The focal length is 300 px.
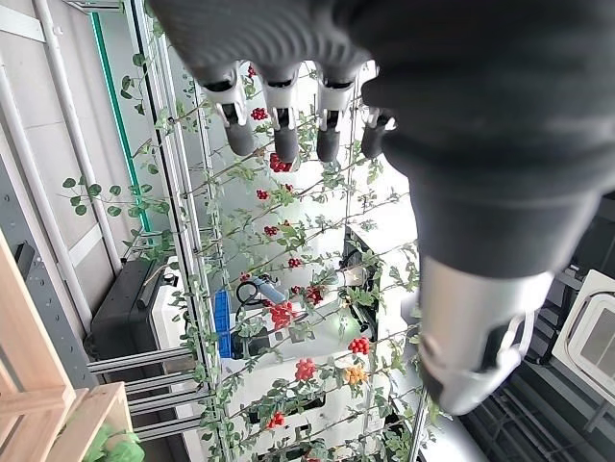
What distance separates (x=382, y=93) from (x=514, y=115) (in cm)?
2.4

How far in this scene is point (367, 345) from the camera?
0.845m

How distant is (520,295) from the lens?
0.060m

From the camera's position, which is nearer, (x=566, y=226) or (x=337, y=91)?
(x=566, y=226)

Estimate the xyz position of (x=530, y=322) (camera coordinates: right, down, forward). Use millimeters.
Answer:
(48, 16, 66)

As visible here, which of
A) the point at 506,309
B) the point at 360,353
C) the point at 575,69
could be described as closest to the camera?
the point at 575,69

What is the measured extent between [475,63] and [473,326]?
51 mm

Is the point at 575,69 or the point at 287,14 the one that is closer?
the point at 575,69

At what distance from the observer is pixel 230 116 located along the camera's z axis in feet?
0.469

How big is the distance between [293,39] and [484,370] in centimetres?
8.8

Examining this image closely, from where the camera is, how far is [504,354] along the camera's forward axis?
0.224 feet

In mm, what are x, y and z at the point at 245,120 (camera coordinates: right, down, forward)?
(-36, -66, 156)

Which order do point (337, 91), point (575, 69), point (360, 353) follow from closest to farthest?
point (575, 69), point (337, 91), point (360, 353)

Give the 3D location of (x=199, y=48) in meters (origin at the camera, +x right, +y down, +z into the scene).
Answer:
(-0.028, -0.048, 0.073)

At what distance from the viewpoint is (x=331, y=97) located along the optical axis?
14.4cm

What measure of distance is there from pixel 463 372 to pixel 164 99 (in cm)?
82.7

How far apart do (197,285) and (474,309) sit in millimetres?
926

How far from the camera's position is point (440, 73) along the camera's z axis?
0.049m

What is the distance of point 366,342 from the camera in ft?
2.769

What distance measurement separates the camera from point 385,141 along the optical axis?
0.065 m

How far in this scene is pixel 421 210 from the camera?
2.50 inches

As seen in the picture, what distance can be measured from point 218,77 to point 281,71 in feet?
0.066
